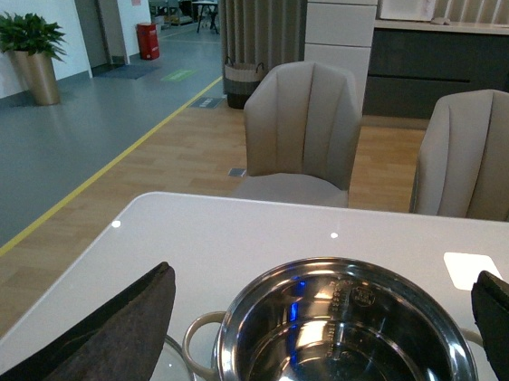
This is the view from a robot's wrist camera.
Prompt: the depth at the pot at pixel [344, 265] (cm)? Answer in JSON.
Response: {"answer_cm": 43}

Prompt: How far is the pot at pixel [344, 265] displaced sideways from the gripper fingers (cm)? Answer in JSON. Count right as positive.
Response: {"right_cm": 6}

